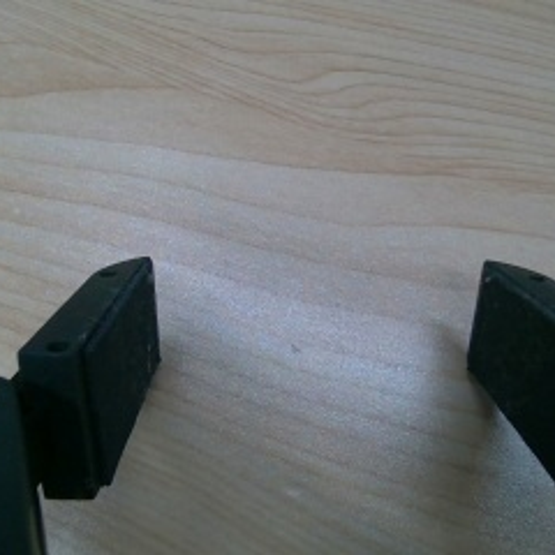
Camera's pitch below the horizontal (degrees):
62
